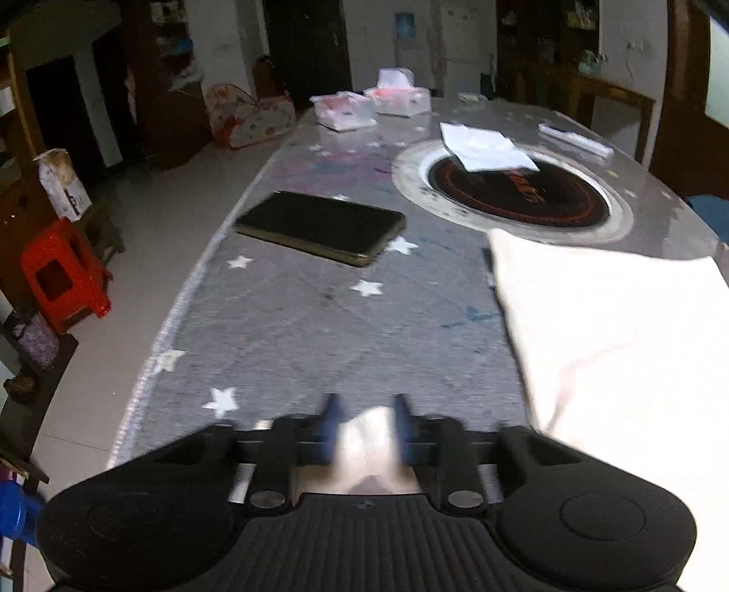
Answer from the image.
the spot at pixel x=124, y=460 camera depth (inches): 6.2
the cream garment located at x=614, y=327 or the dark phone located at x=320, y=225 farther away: dark phone
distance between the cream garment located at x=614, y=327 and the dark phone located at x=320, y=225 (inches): 10.0
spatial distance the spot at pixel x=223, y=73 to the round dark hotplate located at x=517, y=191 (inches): 158.6
